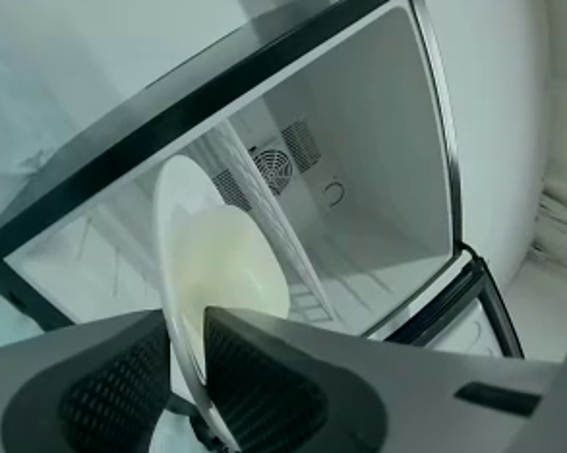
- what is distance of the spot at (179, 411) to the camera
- 15 in, roughly.
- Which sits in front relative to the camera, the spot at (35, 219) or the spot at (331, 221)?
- I'd say the spot at (35, 219).
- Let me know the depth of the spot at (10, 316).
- The camera is 8 in from the spot at (10, 316).
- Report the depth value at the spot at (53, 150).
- Its depth is about 16 in.
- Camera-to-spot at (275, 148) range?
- 18 in or so.
